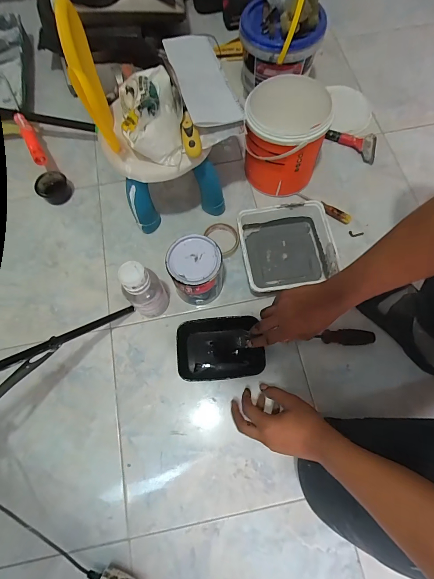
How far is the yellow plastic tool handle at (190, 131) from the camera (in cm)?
57.6
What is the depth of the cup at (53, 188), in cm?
78.9
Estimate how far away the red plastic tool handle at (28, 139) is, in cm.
77.6
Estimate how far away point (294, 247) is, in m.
0.664
